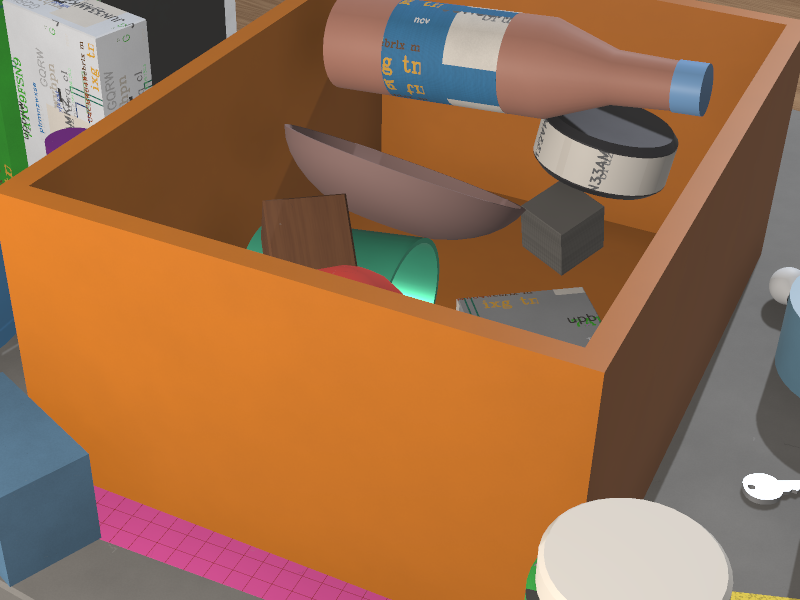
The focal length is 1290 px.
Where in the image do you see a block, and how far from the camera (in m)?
[562, 227], 0.762 m

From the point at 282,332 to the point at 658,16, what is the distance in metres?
0.392

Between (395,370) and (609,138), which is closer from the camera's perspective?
(395,370)

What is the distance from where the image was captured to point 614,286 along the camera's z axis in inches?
33.54

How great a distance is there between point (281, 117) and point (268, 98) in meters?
0.024

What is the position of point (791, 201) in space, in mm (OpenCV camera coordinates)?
(290, -73, 957)

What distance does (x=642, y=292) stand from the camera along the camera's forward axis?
0.546 meters

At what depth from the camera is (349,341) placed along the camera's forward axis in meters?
0.551

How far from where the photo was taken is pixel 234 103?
761 millimetres

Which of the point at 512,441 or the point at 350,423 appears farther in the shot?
the point at 350,423

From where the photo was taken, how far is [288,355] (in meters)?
0.572

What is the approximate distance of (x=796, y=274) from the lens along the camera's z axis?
32.69 inches

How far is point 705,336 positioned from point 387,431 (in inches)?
9.98

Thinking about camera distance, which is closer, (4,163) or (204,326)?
(204,326)

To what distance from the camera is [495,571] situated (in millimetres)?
583

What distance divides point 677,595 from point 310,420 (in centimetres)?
19.8

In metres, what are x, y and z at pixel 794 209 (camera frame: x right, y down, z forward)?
(0.289, -0.066, 0.947)

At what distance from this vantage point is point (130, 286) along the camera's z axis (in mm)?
595

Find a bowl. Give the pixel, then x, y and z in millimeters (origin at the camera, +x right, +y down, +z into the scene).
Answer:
(398,189), at (-1, -59, 695)
